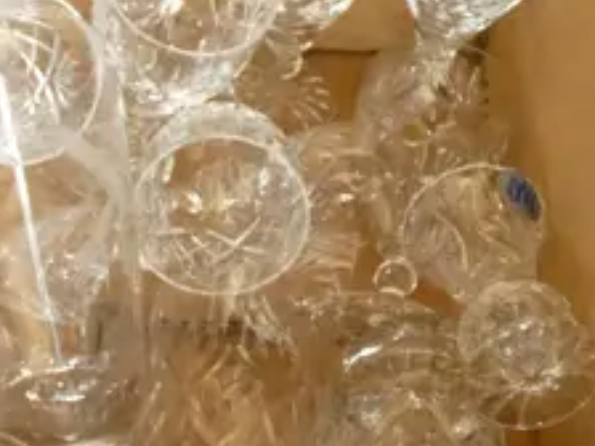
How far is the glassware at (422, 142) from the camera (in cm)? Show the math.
Endpoints: (392, 50), (392, 240)
Actual size ≈ 7.6 cm
Size in the image = 240 - 50 = 190 px
Focal length ≈ 1740 px
Depth = focal length × actual size / size in the image = 1740 × 7.6 / 190 = 69.6 cm
